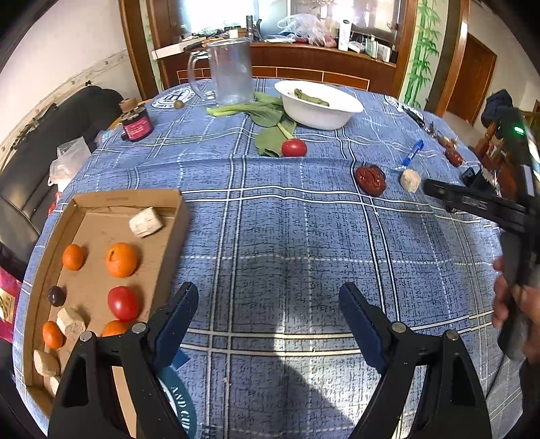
(1) Compute the depth of the table at (270, 237) in camera coordinates. [centimetres] Return JSON.
Solution: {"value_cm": 19.9}
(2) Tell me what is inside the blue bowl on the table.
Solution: The bowl is white; it holds something green.
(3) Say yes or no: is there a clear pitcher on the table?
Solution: Yes, near the back edge.
(4) At what distance from the camera does point (287, 228) appear (centimetres)? Return JSON.
Solution: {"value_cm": 20.5}
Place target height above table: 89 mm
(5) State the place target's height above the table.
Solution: 89 mm
(6) I'd like the distance from the camera to the white bowl at (318, 108). [centimetres] Return JSON.
Solution: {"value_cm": 25.7}
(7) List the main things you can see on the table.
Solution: Brown tray with assorted small items, clear pitcher, bowl, green leaves, small round items, dark-lidded jar.
